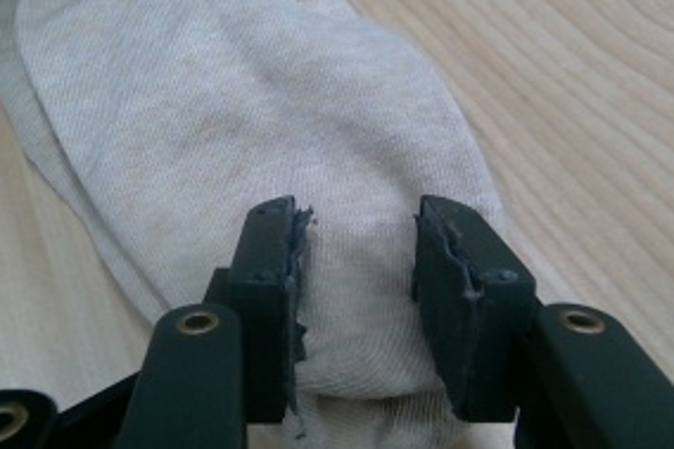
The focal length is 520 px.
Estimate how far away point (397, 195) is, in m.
0.10
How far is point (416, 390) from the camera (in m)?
0.08
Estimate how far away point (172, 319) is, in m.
0.07
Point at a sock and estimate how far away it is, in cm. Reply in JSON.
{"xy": [207, 93], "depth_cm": 11.6}
